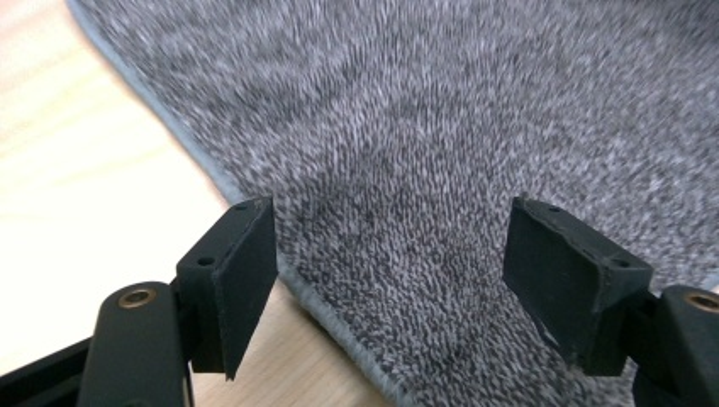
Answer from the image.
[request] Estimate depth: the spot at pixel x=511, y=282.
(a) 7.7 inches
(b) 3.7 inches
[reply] b
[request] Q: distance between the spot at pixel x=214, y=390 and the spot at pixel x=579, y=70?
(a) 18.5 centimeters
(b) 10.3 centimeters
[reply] a
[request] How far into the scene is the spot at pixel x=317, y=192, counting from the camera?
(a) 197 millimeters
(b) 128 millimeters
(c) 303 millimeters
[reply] b
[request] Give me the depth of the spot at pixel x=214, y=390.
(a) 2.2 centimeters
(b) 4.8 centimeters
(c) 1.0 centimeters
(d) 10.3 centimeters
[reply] d
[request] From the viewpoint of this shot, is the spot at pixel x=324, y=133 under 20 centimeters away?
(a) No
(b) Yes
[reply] b
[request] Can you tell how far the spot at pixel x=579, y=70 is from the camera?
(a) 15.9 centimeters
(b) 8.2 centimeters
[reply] a
